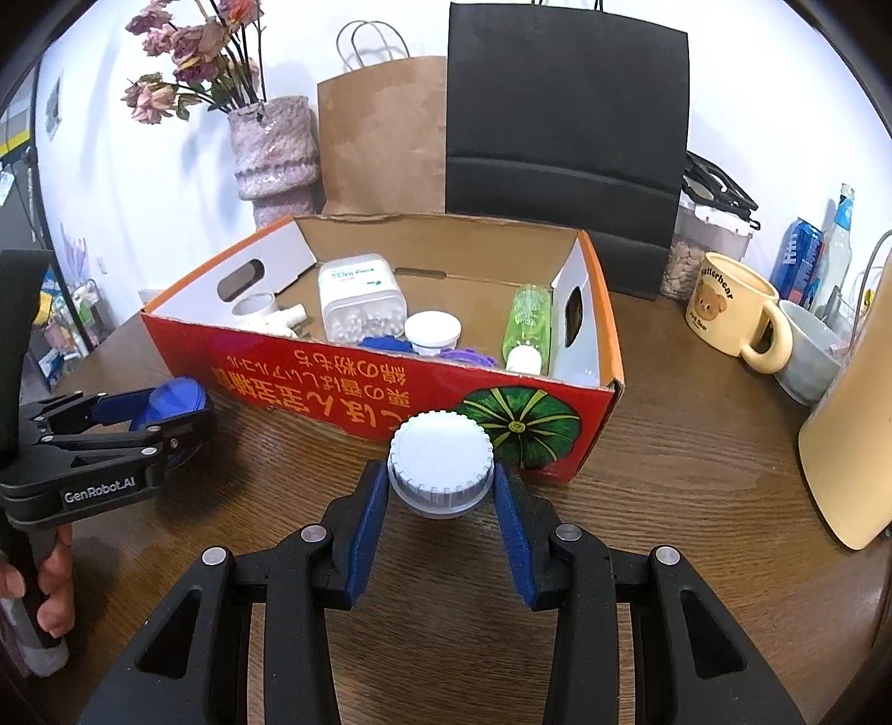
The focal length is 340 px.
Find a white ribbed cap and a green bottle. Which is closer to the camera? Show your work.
White ribbed cap: at (441, 454), depth: about 11.7 cm
Green bottle: at (524, 348), depth: about 20.7 cm
Compare the depths: 11.7 < 20.7
Closer to the camera: white ribbed cap
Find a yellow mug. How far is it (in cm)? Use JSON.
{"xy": [732, 305], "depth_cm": 22.6}
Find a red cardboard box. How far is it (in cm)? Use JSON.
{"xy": [466, 267], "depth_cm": 33.6}
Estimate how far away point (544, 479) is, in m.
0.168
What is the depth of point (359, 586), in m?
0.068
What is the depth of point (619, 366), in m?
0.127
